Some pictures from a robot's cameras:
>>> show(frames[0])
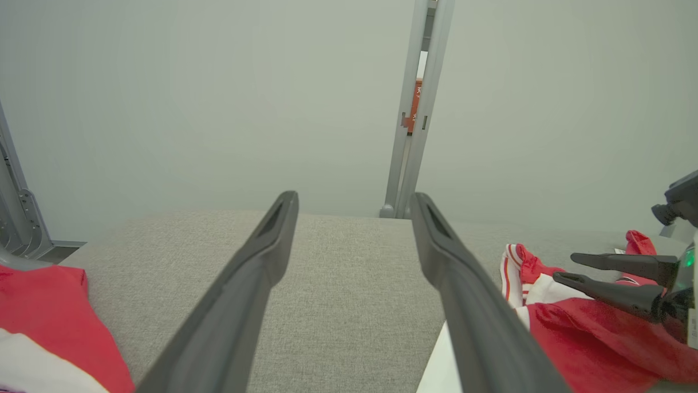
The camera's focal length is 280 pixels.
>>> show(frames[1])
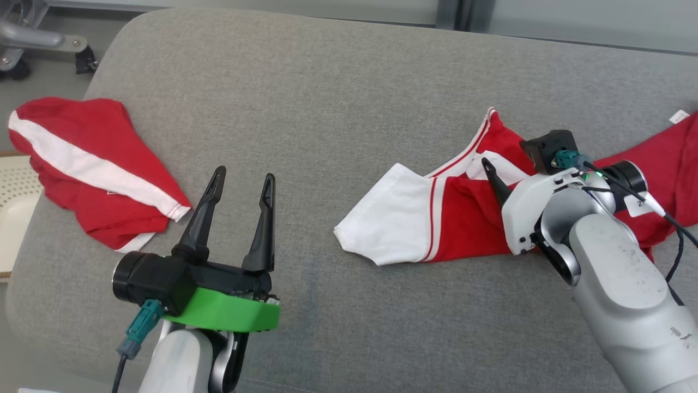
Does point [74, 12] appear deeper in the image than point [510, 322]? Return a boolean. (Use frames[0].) True
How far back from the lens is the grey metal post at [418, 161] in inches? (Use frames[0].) 30
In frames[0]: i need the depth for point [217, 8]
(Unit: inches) 23
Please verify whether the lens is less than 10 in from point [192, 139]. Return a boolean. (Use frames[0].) False
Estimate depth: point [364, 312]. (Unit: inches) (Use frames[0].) 11
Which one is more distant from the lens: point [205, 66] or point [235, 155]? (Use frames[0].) point [235, 155]
